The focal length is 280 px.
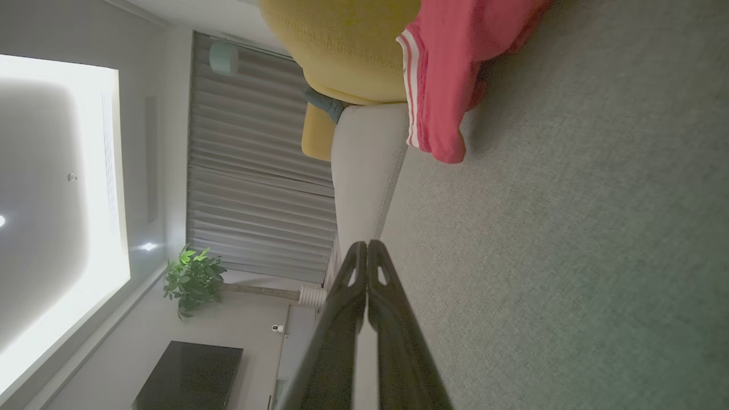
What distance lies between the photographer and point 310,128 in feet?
9.110

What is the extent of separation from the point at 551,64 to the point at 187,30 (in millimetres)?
4065

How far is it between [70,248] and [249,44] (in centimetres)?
262.5

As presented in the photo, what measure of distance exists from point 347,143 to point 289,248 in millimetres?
3148

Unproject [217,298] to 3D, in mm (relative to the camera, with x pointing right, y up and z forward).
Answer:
(-1866, -891, 3523)

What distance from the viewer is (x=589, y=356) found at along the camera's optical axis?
0.396 ft

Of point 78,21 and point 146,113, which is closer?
point 78,21

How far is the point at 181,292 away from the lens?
320.6 centimetres

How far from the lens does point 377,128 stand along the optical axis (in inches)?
31.01

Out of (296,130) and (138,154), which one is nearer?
(138,154)

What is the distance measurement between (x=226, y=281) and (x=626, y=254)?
173.03 inches

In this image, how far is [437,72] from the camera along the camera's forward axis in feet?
0.646

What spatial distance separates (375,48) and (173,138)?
3792mm

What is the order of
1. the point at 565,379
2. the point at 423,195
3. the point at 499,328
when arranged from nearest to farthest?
the point at 565,379
the point at 499,328
the point at 423,195

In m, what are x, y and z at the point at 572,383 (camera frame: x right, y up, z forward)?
(0.095, -0.072, 0.125)

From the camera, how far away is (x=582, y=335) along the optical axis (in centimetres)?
12.4

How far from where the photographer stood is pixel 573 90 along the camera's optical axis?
0.146 m

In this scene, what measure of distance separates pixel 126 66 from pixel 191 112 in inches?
34.15

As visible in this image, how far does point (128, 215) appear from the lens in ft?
9.995

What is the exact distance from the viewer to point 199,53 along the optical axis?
10.366 feet

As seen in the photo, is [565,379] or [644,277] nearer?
[644,277]

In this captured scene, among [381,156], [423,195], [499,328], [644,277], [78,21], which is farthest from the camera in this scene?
[78,21]

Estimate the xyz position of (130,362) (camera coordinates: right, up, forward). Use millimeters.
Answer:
(-2192, -1260, 2533)
